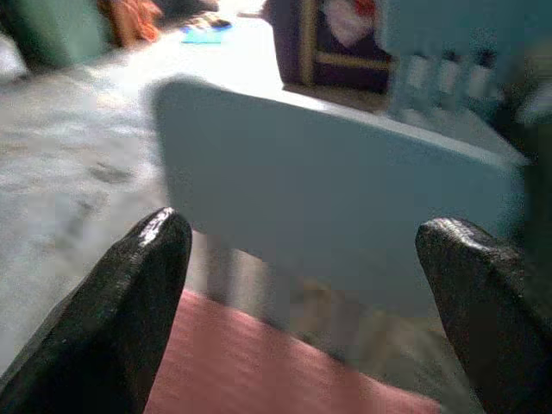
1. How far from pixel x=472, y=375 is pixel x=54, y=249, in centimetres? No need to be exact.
approx. 118 cm
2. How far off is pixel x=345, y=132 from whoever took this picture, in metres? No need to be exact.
approx. 0.30 m
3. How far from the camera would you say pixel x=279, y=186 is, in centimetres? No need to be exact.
approx. 36 cm
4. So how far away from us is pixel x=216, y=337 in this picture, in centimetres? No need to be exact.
approx. 44 cm
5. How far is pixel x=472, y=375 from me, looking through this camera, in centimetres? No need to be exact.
approx. 8 cm
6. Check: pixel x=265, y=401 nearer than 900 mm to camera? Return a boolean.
true
